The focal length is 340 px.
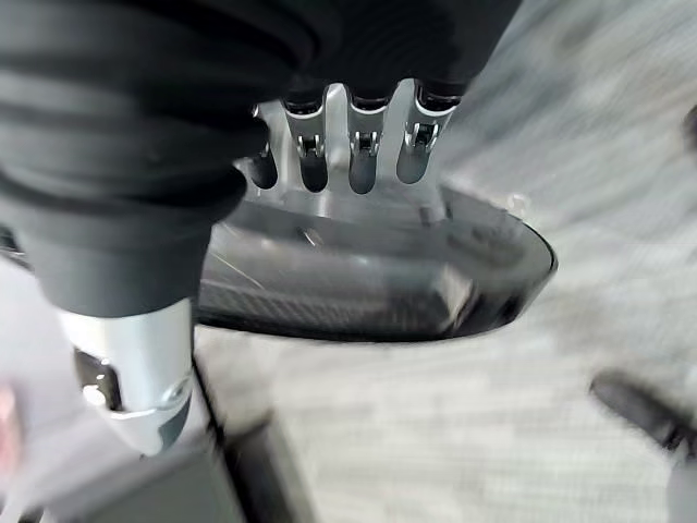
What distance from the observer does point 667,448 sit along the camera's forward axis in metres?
0.455

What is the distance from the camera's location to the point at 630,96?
45.9 centimetres

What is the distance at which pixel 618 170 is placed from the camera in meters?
0.477

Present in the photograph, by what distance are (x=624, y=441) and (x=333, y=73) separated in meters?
0.696

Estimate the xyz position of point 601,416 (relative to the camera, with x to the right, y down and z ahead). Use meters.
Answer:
(0.422, 0.218, 0.533)

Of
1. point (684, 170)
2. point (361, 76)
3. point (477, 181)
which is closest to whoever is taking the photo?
point (361, 76)

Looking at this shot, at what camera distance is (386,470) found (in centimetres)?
83.8

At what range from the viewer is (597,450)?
542 mm

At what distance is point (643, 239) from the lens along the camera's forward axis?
1.551 feet

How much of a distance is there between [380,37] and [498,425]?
0.722 meters

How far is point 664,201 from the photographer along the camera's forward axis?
452 mm

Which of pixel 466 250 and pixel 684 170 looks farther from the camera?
pixel 684 170

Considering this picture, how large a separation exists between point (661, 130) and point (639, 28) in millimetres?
139

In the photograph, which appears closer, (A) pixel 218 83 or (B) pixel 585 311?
(A) pixel 218 83

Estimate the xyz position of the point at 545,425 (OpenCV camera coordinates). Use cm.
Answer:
(36.6, 25.4, 58.7)

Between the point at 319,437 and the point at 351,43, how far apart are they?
1.042 metres

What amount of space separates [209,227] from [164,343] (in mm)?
27

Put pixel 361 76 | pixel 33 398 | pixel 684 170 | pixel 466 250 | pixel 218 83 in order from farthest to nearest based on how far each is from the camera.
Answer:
pixel 33 398 → pixel 684 170 → pixel 466 250 → pixel 361 76 → pixel 218 83

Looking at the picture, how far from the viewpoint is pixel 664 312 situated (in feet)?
1.540

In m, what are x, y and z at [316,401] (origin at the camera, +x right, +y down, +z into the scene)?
(-0.042, 0.351, 0.969)

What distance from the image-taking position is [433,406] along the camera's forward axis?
2.370 feet

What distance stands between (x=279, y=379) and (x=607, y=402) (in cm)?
81.4

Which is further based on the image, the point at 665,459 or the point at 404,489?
the point at 404,489
